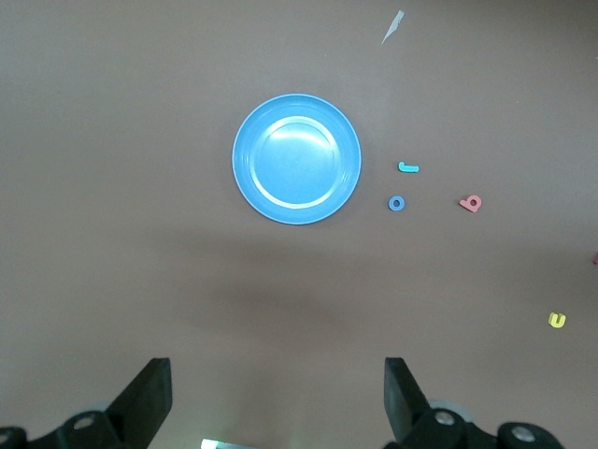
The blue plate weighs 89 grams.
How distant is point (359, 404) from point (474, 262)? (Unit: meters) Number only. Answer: 0.325
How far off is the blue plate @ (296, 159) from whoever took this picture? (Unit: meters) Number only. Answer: 0.572
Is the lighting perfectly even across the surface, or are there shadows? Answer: The lighting is uneven, with soft shadows falling across the surface below the plate.
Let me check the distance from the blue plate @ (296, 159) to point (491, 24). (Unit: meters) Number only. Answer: 0.358
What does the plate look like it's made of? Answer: It seems to be made of shiny plastic.
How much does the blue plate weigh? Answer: 89 grams
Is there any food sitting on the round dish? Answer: No, the dish is empty.
